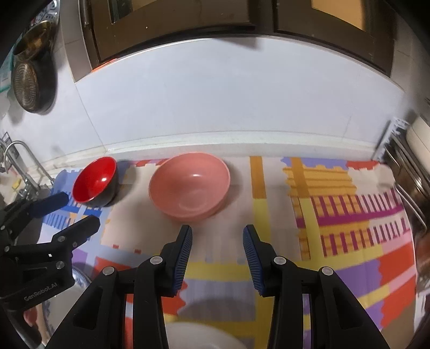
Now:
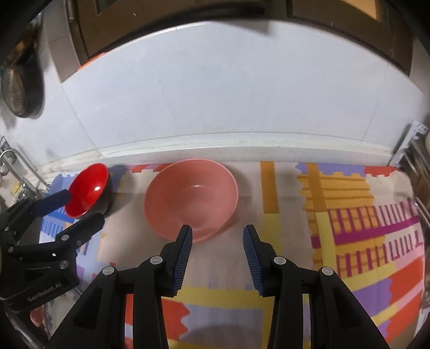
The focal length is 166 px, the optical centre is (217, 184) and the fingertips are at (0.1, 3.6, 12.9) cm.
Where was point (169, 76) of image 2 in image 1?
[172, 83]
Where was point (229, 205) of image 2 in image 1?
[223, 190]
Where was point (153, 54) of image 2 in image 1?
[159, 63]
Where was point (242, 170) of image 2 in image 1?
[234, 163]
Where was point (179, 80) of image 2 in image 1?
[181, 86]
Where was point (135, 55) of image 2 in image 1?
[143, 63]
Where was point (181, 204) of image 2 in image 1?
[182, 190]
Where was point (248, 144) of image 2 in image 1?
[239, 141]
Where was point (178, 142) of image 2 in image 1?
[178, 140]
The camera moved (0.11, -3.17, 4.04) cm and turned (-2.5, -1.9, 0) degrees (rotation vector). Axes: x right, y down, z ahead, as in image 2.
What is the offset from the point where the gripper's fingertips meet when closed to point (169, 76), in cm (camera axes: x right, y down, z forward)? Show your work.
In image 1: (172, 83)
Lens distortion: too large to triangulate
Estimated depth ≈ 19.1 cm
Right of the camera ≈ -6.7 cm
Down from the camera ≈ -15.2 cm
From the fingertips = (right, down, depth) - fingertips = (-6.7, -15.2, 19.1) - (0.1, 3.6, 12.9) = (-6.8, -18.8, 6.2) cm
Would the fingertips close on that exact spot? no
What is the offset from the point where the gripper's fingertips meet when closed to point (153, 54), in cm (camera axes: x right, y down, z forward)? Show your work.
In image 1: (159, 63)
Lens distortion: too large to triangulate
Estimated depth ≈ 16.0 cm
Right of the camera ≈ -8.7 cm
Down from the camera ≈ -17.7 cm
From the fingertips = (right, down, depth) - fingertips = (-8.7, -17.7, 16.0) - (0.1, 3.6, 12.9) = (-8.8, -21.3, 3.1) cm
Would the fingertips close on that exact spot? no
